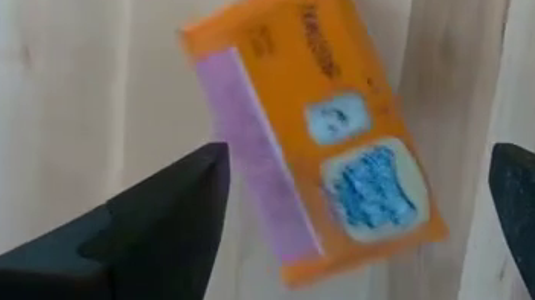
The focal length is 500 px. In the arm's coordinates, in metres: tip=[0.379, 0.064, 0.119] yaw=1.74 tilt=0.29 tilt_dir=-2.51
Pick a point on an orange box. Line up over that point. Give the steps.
Orange box: pixel (310, 125)
Going straight down, the gripper lands at: (368, 163)
Error right in the picture ≈ -0.013 m
Error up in the picture ≈ 0.008 m
Picture right, in the arm's axes = (cos(yaw), sin(yaw)) = (cos(1.74), sin(1.74)) = (-0.168, 0.986)
Picture up, in the arm's axes = (-sin(yaw), cos(yaw)) = (-0.986, -0.168)
Move = error right × picture right + error up × picture up = -0.013 × (-0.168, 0.986) + 0.008 × (-0.986, -0.168) = (-0.006, -0.014) m
Target = tip + move = (0.379, 0.064) + (-0.006, -0.014) = (0.373, 0.050) m
Distance to move = √((-0.006)² + (-0.014)²) = 0.015 m
Lined up to begin with (within 0.02 m)? 0.015 < 0.02, so yes
